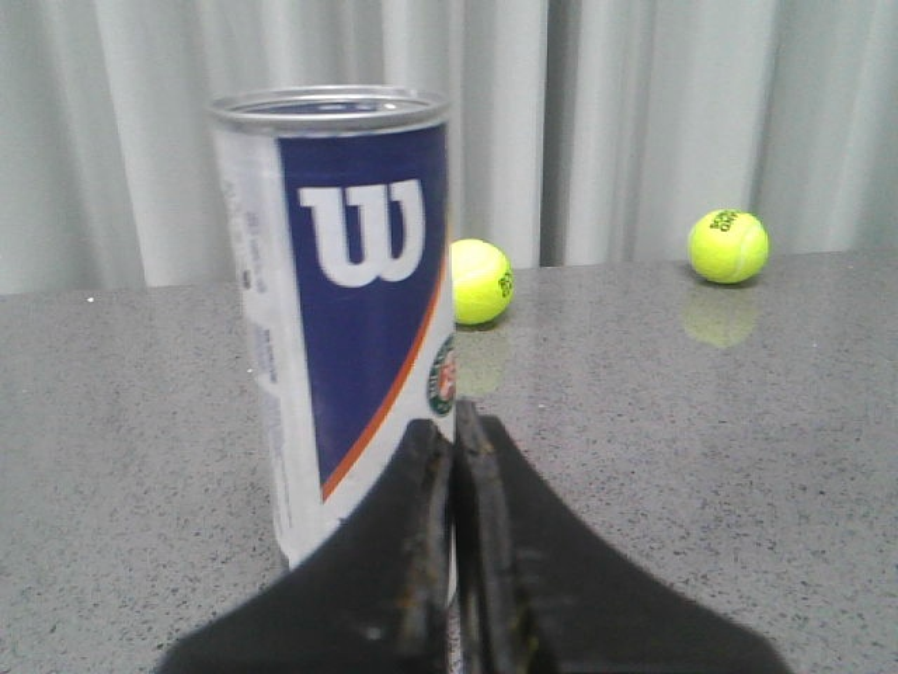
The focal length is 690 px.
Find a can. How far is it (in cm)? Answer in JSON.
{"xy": [334, 190], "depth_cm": 19.3}
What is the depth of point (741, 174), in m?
0.668
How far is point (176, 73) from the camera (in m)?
0.592
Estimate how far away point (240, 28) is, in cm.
58.3
